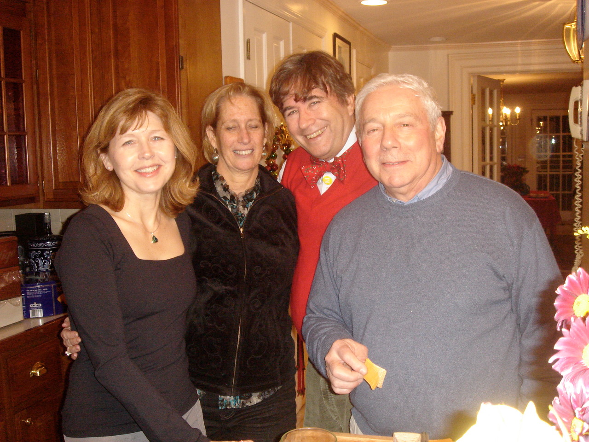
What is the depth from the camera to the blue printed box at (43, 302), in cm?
232.6
